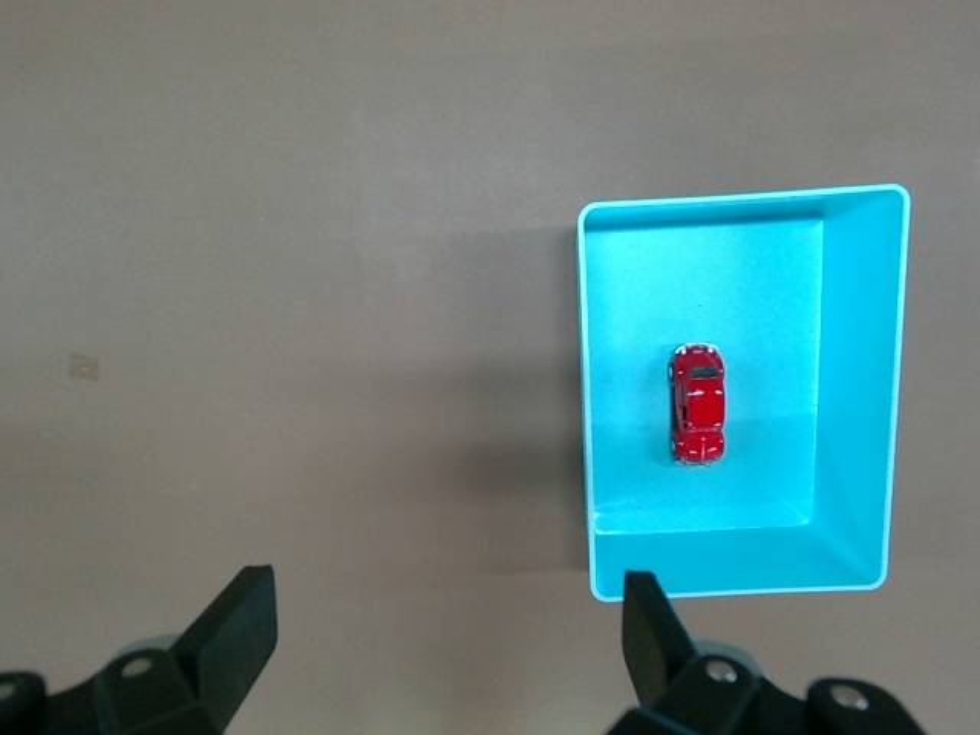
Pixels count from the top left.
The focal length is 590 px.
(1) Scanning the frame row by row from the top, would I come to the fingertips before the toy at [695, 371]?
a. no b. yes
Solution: a.
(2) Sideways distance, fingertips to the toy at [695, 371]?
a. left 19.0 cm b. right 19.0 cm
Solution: b.
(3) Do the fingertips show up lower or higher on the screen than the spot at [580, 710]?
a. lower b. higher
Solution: b.
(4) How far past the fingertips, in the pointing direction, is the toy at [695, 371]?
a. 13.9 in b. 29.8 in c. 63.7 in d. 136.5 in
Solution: a.
